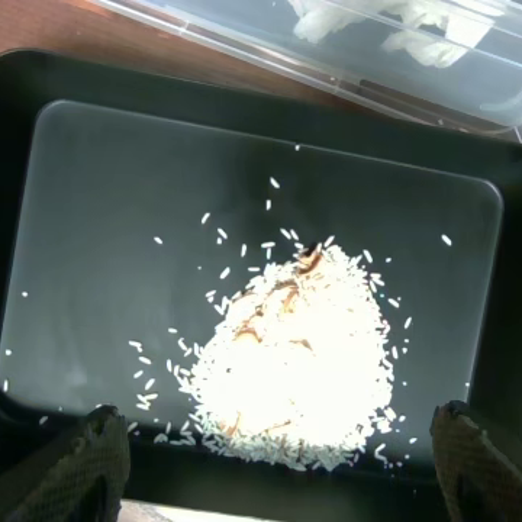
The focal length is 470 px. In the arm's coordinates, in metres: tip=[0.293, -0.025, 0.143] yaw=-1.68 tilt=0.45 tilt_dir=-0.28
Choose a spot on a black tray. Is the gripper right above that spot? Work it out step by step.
Black tray: pixel (109, 151)
Where the gripper would land: (250, 324)
Gap right in the picture ≈ -0.073 m
Gap up in the picture ≈ 0.089 m
Picture right, in the arm's axes = (cos(yaw), sin(yaw)) = (cos(-1.68), sin(-1.68)) = (-0.109, -0.994)
Picture up, in the arm's axes = (-sin(yaw), cos(yaw)) = (0.994, -0.109)
Move = gap right * picture right + gap up * picture up = -0.073 * (-0.109, -0.994) + 0.089 * (0.994, -0.109) = (0.096, 0.063) m
New position = tip + move = (0.293, -0.025) + (0.096, 0.063) = (0.389, 0.038) m
Length of the move = sqrt(0.096^2 + 0.063^2) = 0.115 m
Lined up (within 0.02 m)? 0.115 >= 0.02, so no
